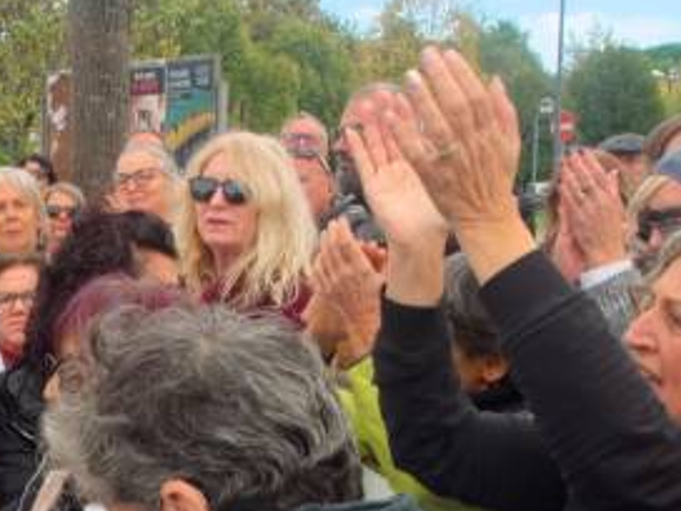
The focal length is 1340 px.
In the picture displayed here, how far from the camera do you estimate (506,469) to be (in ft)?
7.44

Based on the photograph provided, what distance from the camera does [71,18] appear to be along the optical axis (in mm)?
7664

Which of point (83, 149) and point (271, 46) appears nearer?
point (83, 149)

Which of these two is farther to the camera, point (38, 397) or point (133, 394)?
point (38, 397)

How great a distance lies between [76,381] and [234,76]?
161 feet

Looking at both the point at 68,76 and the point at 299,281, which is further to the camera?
the point at 68,76

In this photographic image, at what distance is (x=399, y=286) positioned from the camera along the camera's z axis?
205 centimetres

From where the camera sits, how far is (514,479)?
227cm

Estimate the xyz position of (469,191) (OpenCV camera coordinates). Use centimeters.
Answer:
(17, -8, 182)

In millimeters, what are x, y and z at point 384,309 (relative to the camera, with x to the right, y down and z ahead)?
(66, 84, 2093)

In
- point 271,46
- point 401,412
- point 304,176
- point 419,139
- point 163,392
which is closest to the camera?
point 163,392

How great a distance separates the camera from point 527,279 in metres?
1.78

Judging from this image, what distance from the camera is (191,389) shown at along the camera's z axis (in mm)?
1559

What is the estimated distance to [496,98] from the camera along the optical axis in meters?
1.83

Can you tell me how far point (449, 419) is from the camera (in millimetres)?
2205

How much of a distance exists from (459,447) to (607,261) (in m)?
1.04

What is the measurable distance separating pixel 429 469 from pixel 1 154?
28088 millimetres

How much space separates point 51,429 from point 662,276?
99cm

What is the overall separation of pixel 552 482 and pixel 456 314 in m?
0.63

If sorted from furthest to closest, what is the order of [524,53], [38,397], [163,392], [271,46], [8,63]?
[524,53] → [271,46] → [8,63] → [38,397] → [163,392]

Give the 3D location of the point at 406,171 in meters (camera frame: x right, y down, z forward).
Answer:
(0.10, -0.13, 2.07)

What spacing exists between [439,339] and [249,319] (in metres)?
0.47

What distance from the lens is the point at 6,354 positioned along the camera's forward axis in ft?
12.9
